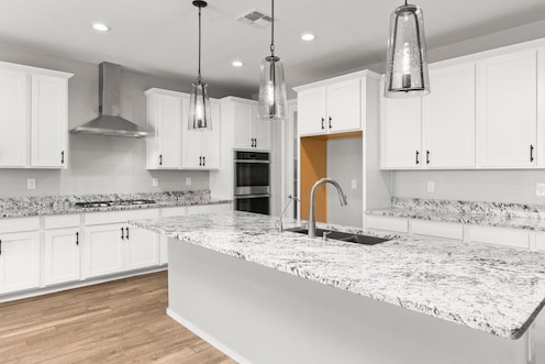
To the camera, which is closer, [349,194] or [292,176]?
[349,194]

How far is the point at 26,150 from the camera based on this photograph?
3955 mm

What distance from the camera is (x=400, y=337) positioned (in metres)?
1.60

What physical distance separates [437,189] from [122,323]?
3384 mm

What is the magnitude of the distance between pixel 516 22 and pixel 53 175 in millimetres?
5172

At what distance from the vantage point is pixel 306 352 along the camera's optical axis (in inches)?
80.8

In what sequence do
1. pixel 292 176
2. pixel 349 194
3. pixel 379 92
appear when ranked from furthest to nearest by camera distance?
pixel 292 176
pixel 349 194
pixel 379 92

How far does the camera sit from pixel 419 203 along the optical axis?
4113mm

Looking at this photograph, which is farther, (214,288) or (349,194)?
(349,194)

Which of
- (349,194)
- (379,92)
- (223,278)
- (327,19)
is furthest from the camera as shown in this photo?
(349,194)

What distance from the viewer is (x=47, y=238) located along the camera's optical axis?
3906mm

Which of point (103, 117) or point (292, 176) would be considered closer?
point (103, 117)

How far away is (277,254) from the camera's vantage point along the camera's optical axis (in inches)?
70.3

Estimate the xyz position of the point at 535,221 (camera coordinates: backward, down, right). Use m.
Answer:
(-3.13, 0.34, 2.29)

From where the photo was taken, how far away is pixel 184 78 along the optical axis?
5416mm

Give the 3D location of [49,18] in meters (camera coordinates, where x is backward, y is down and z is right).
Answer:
(-3.28, -1.47, -1.99)

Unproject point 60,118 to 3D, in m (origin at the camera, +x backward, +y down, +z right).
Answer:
(-4.15, -0.72, -2.38)

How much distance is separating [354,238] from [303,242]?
42 centimetres

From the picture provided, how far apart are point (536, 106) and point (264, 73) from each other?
244 cm

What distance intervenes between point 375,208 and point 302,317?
233cm

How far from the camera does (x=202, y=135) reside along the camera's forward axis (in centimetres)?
538

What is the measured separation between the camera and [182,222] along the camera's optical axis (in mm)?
2811

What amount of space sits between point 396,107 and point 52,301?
163 inches
